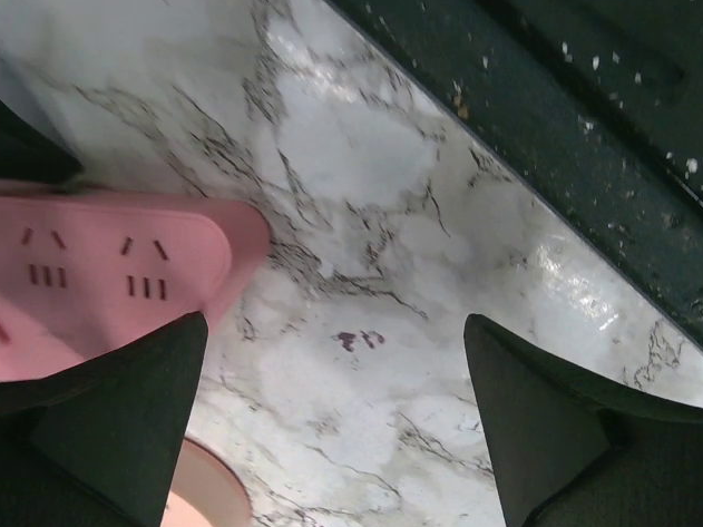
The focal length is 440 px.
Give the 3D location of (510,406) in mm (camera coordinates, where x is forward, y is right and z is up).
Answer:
(107, 40, -35)

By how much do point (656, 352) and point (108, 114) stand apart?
22.5cm

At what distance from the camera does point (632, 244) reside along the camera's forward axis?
0.149 meters

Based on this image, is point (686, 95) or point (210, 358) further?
point (210, 358)

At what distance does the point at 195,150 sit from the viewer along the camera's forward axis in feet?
0.543

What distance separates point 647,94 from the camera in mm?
127

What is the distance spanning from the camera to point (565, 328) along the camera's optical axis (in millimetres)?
162

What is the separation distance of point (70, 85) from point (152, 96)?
3.4 centimetres

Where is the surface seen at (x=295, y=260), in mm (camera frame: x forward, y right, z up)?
(175, -22, 1)

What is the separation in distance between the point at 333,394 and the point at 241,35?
0.150m

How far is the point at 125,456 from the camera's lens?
0.097 metres

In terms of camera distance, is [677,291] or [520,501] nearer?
[520,501]

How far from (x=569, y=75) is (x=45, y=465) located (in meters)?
0.160

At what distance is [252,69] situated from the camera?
14.8 centimetres

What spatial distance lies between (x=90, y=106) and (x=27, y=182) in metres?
0.041

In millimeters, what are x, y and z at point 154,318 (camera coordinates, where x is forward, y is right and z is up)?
(157, -71, -20)

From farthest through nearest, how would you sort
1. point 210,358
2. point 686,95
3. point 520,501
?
1. point 210,358
2. point 686,95
3. point 520,501

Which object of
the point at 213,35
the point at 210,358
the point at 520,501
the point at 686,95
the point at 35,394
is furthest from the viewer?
the point at 210,358

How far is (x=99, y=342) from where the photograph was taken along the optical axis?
166 millimetres

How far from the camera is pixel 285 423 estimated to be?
217 millimetres

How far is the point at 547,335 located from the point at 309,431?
0.122m

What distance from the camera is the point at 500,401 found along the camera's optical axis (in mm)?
115

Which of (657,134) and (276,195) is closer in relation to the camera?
(657,134)
